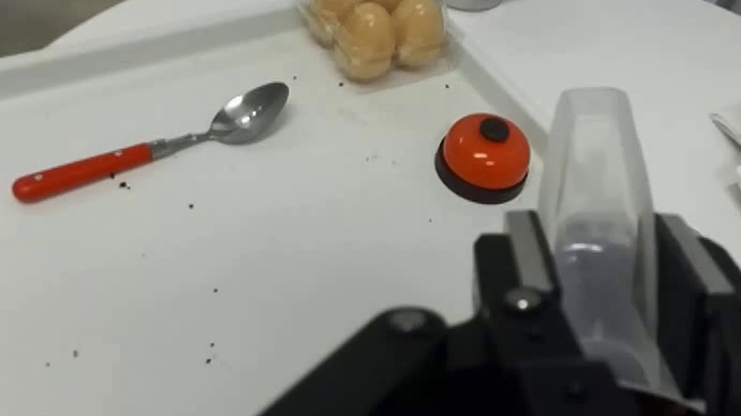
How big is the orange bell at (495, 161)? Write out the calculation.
Real size ≈ 6.6 cm
Edge pixels: (441, 144), (527, 172)
Size in the image = √((527 - 441)² + (172 - 144)²) = 90 px
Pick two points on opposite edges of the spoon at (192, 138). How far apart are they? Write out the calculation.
Real size ≈ 18.1 cm
Edge pixels: (23, 202), (285, 103)
Size in the image = √((285 - 23)² + (202 - 103)²) = 280 px
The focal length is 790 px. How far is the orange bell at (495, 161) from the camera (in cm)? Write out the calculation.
Distance from the camera = focal length × real size / size in the image = 790 × 6.6 / 90 = 57.9 cm
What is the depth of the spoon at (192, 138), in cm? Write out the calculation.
Distance from the camera = focal length × real size / size in the image = 790 × 18.1 / 280 = 51.1 cm
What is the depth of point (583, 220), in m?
0.168
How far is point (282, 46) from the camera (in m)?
0.645
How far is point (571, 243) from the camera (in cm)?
16.4
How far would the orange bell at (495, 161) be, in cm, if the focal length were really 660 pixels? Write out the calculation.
Distance from the camera = focal length × real size / size in the image = 660 × 6.6 / 90 = 48.4 cm
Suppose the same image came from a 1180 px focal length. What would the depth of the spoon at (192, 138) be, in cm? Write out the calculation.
Distance from the camera = focal length × real size / size in the image = 1180 × 18.1 / 280 = 76.3 cm
